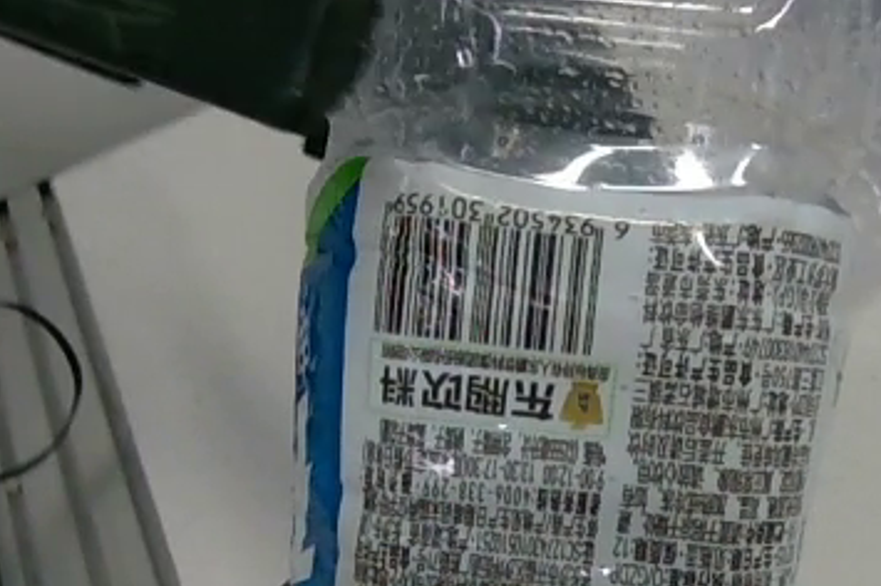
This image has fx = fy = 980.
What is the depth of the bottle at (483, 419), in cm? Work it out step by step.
Real size: about 5.5 cm
Endpoints: (300, 404), (814, 446)
Size in pixels = sqrt((814 - 300)^2 + (446 - 404)^2) = 516 px
Distance = focal length * real size / size in pixels = 980 * 5.5 / 516 = 10.4 cm
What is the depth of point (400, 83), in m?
0.11
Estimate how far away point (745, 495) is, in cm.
10.2
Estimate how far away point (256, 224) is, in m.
0.56
